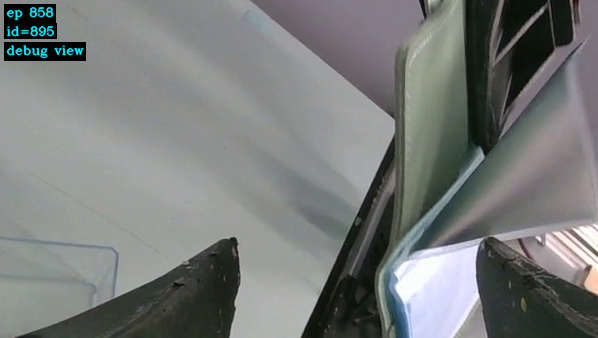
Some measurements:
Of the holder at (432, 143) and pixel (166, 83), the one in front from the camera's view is the holder at (432, 143).
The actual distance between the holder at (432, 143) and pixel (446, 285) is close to 59 millimeters.
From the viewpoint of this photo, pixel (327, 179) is 619 millimeters away.
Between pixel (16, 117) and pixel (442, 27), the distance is 432 millimeters.
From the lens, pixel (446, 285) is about 173 millimeters away.
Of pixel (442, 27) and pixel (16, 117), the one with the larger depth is pixel (16, 117).
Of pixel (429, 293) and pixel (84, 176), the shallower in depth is pixel (429, 293).
